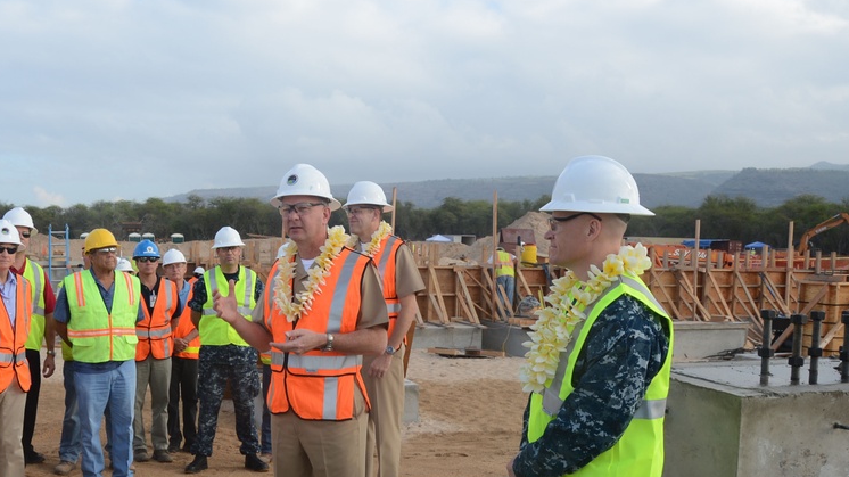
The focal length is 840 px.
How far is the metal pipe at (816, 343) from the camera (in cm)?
322.9
